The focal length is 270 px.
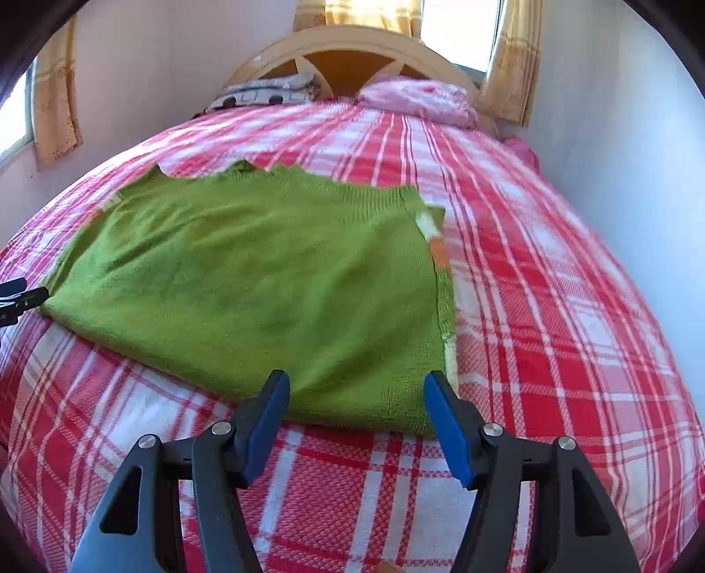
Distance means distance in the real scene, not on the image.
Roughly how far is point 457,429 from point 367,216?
20.6 centimetres

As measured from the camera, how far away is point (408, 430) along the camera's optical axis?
4.43 inches

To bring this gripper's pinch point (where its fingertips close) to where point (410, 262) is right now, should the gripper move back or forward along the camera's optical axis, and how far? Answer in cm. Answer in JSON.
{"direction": "forward", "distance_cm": 4.8}

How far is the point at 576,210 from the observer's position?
1.270 m

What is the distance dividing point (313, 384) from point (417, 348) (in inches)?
2.17

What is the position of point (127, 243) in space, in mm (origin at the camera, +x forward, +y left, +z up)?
(184, 217, 57)

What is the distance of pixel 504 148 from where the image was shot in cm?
89.6

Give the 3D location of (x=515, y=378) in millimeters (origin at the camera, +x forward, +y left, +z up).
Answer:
(145, -101, -48)

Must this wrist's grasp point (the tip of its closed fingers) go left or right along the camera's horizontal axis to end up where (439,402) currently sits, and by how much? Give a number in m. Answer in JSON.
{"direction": "right", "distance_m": 0.030}

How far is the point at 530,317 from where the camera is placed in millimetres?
189

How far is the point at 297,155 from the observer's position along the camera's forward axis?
386 millimetres

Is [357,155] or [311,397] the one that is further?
[357,155]

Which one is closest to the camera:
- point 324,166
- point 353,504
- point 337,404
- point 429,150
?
point 353,504

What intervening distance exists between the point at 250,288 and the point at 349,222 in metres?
0.112

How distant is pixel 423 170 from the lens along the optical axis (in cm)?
39.5

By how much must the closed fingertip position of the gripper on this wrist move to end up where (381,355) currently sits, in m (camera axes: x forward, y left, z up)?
(0.004, -0.012, 0.010)

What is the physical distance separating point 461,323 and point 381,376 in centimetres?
8.2

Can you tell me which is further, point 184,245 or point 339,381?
point 184,245

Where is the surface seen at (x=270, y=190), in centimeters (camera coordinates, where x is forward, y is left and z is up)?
(27.7, 9.6, 12.7)

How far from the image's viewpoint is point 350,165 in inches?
14.81

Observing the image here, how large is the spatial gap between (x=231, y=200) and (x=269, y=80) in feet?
4.486

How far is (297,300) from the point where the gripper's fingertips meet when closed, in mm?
58

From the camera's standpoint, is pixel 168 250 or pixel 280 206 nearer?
pixel 168 250

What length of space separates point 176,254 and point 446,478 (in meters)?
0.223

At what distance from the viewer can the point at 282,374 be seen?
0.337 ft

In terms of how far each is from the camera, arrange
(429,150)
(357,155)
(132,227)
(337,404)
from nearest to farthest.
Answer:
1. (337,404)
2. (132,227)
3. (357,155)
4. (429,150)

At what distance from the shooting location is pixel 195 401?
11.7cm
